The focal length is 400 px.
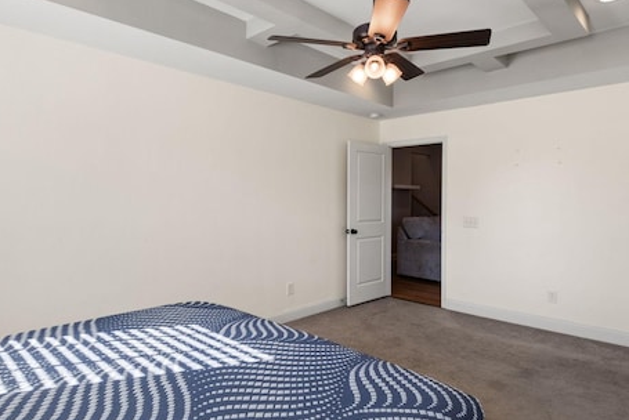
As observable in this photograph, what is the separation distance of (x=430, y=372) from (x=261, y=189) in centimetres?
221

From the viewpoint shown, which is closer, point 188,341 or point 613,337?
point 188,341

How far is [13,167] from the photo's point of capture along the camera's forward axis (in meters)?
2.58

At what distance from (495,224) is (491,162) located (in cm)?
69

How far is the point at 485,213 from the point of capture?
444cm

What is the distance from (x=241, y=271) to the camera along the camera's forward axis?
12.5 ft

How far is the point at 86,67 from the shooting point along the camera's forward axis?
2.86 metres

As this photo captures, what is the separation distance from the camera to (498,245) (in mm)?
4345

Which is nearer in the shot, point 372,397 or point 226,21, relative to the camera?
point 372,397

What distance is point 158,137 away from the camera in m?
3.24

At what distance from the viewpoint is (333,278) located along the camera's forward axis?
15.5 ft

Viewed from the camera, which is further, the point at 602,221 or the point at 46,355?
the point at 602,221

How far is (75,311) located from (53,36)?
190 centimetres

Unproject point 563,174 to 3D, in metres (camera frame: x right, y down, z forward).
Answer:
(2.45, -0.35, 3.89)

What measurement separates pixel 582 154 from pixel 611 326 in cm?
162

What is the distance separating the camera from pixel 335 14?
2.99 meters

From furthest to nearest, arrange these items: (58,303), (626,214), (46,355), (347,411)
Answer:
(626,214)
(58,303)
(46,355)
(347,411)

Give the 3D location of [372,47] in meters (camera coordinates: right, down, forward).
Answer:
(0.34, -0.96, 2.32)

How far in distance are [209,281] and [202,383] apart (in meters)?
2.31

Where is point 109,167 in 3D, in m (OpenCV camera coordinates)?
(-1.53, -0.32, 3.00)

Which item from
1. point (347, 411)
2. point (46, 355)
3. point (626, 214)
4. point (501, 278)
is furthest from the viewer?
point (501, 278)

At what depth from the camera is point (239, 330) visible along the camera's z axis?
1895 mm

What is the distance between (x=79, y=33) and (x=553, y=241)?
442 cm
